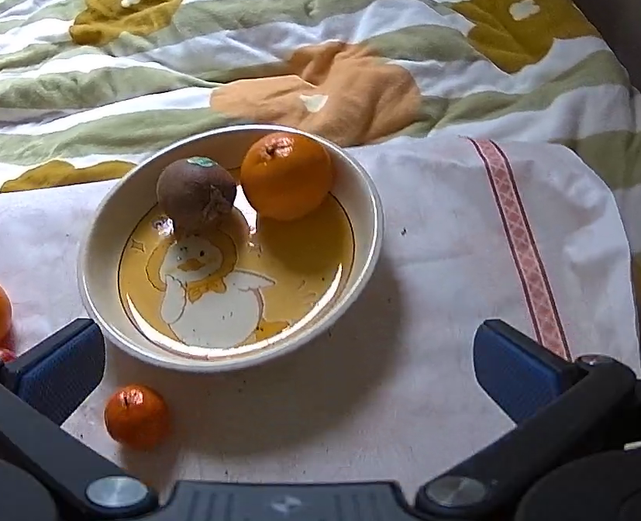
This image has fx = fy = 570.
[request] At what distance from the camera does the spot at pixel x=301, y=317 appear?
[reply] 0.341 m, roughly.
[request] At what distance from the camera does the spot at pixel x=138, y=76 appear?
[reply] 0.820 m, roughly.
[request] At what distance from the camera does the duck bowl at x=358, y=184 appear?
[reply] 0.369 m, roughly.
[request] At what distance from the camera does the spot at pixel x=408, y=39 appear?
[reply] 0.754 m, roughly.
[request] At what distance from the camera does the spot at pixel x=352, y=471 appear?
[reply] 0.288 m, roughly.
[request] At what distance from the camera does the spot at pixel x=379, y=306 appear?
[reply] 0.348 m, roughly.
